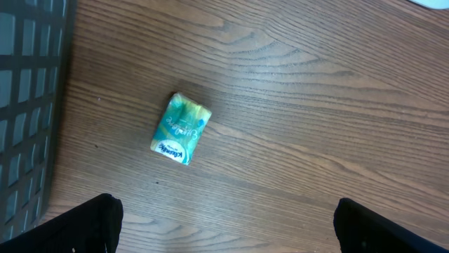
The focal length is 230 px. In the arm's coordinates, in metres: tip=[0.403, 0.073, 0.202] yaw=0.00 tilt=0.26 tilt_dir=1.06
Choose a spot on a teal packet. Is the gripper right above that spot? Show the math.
Teal packet: pixel (186, 117)
Where the gripper would land: (205, 121)
Offset right in the picture: about -0.022 m
Offset up in the picture: about 0.005 m
Picture right, in the arm's axes = (cos(yaw), sin(yaw)) = (cos(0.00), sin(0.00)) = (1.000, 0.000)
Picture up, in the arm's axes = (-sin(yaw), cos(yaw)) = (0.000, 1.000)
Move = offset right * picture right + offset up * picture up = -0.022 * (1.000, 0.000) + 0.005 * (0.000, 1.000) = (-0.022, 0.005) m
Target = tip + move = (0.403, 0.073) + (-0.022, 0.005) = (0.381, 0.078) m
Distance to move = sqrt((-0.022)^2 + 0.005^2) = 0.023 m
Lined up (within 0.02 m)? 0.023 >= 0.02, so no
